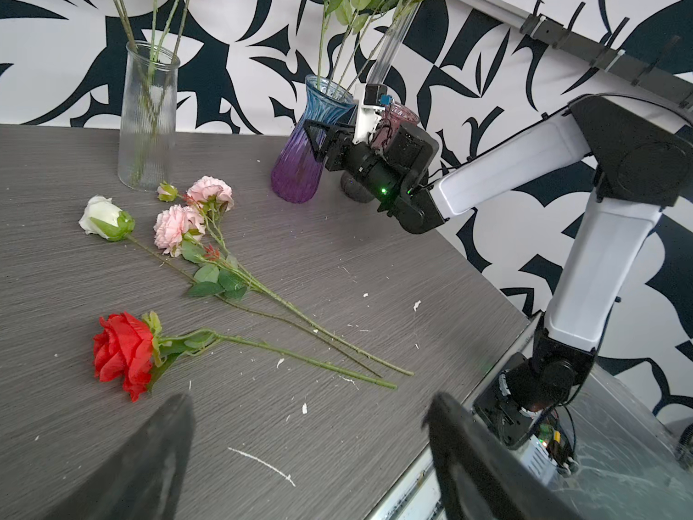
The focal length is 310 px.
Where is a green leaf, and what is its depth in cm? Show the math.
Location: (205, 288)
Opposite edges: (187, 290), (223, 287)
Size in the image = sqrt((223 - 187)^2 + (290 - 287)^2) = 36 px
True size: about 4.8 cm
Distance from the camera = focal length * true size / size in the image = 310 * 4.8 / 36 = 41.3 cm
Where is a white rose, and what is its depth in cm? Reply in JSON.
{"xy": [104, 221], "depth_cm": 41.1}
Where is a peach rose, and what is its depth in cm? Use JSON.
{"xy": [178, 221], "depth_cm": 43.8}
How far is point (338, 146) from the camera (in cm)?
52.3
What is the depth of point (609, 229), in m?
0.358
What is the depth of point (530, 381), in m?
0.473
